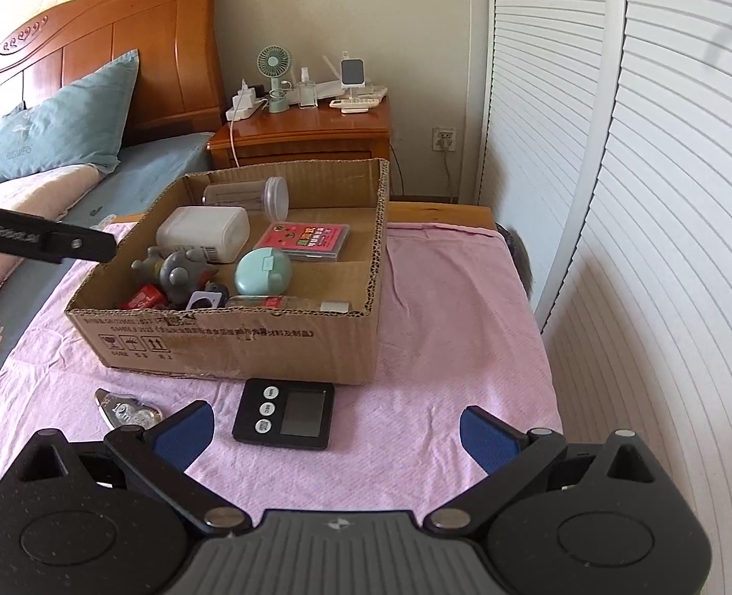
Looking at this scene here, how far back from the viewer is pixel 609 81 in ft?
1.253

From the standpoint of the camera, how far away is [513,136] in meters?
0.913

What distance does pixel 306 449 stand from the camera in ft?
0.793

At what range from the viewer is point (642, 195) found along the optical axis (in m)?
0.364

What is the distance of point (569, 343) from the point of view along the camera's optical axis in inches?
22.83

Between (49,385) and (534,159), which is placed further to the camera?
(534,159)

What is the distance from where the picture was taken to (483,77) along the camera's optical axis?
42.29 inches

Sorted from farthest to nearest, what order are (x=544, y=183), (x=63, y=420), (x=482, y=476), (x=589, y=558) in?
(x=544, y=183) → (x=63, y=420) → (x=482, y=476) → (x=589, y=558)

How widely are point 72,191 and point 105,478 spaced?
0.997 m

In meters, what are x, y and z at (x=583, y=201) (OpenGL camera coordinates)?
(0.339, 0.151, -0.515)

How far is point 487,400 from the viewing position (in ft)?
0.869

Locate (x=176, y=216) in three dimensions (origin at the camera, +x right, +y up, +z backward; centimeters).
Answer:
(-20.1, 8.9, -36.8)

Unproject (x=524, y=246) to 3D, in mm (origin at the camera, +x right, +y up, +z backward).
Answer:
(398, 130, -900)

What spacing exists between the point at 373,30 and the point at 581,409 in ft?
3.865

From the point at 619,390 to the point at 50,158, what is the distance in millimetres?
1402

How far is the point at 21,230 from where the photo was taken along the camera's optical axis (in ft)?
0.375

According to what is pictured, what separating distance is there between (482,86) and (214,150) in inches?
34.21

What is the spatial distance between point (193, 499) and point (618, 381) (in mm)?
523

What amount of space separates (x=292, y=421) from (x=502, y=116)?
107.0 cm

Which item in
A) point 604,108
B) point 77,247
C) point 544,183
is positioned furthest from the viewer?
point 544,183

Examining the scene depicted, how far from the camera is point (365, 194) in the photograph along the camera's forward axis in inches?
17.06

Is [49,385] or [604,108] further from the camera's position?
[604,108]

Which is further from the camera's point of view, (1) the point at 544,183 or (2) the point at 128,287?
(1) the point at 544,183
